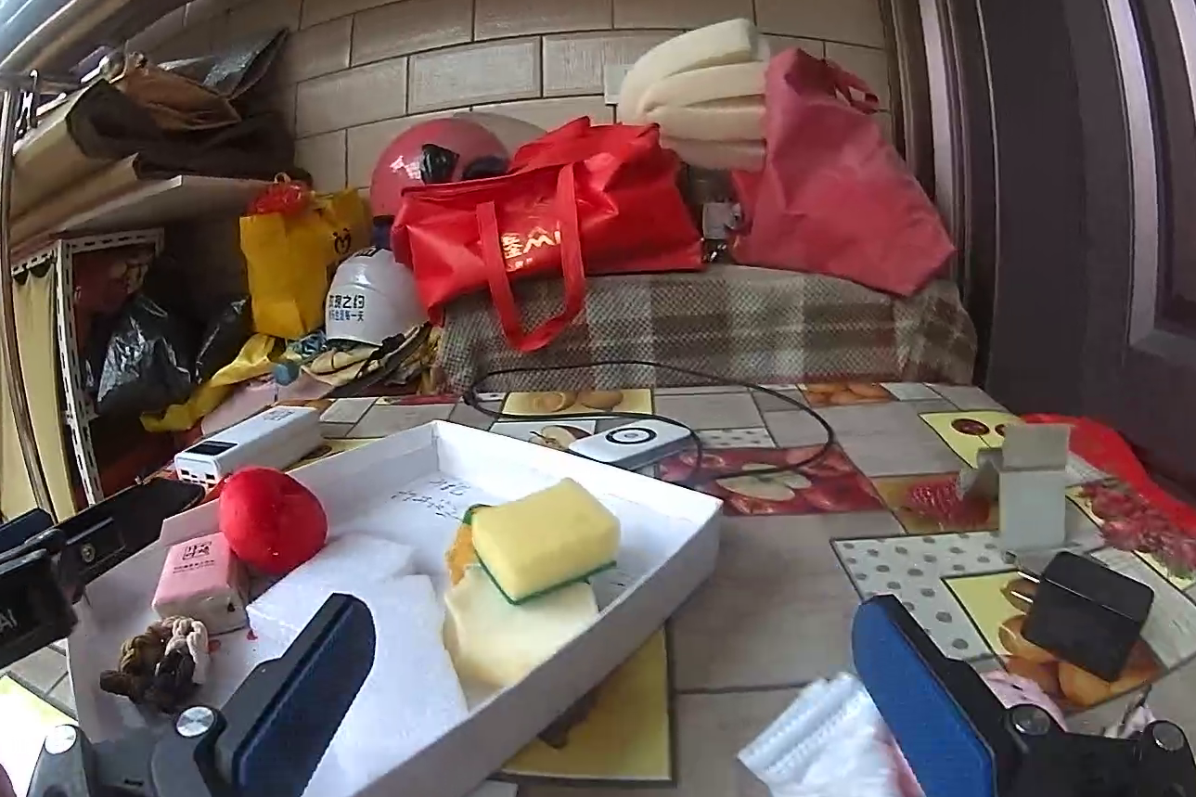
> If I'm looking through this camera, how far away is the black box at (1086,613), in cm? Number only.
18.7
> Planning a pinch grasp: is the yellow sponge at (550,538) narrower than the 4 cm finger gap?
no
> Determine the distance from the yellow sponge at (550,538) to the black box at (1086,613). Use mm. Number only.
253
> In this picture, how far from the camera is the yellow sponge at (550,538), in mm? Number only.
236
